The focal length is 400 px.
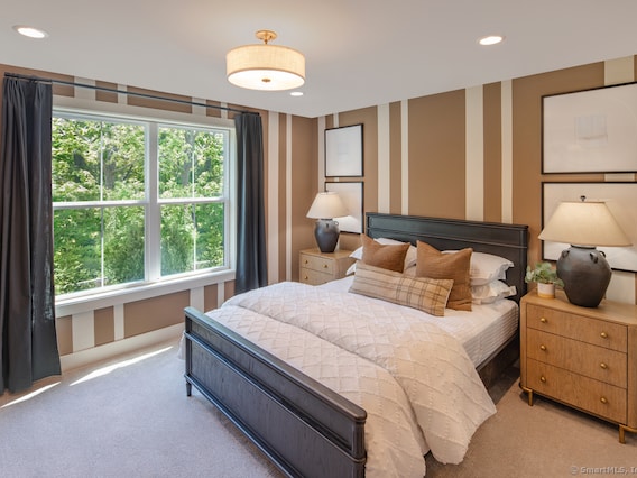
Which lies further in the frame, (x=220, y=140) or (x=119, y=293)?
(x=220, y=140)

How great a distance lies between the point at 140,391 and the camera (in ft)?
9.85

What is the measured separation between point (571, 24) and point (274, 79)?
1.61 meters

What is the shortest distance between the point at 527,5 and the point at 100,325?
3.84 metres

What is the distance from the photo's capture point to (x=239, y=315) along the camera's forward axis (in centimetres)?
272

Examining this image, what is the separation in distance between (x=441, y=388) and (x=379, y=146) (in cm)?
285

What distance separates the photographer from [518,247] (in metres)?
3.18

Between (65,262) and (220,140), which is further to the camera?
(220,140)

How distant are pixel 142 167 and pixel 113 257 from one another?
0.88 m

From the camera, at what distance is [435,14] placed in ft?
6.55

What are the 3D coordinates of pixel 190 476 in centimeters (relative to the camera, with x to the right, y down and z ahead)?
(-69, 127, 213)

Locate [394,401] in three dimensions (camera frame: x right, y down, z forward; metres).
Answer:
(0.35, 0.76, 1.85)

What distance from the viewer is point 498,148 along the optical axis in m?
3.32

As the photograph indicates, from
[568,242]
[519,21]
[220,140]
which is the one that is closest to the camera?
[519,21]

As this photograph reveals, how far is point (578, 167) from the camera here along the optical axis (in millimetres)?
2884

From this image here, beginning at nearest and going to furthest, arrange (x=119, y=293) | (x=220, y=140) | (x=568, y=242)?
(x=568, y=242) → (x=119, y=293) → (x=220, y=140)

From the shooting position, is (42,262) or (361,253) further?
(361,253)

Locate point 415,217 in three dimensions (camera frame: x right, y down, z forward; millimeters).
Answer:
(956, -216, 3903)

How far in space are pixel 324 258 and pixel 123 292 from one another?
6.56 ft

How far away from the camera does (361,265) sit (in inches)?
130

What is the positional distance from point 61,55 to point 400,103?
2890 mm

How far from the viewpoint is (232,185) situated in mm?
4365

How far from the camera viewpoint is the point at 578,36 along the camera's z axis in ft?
7.44
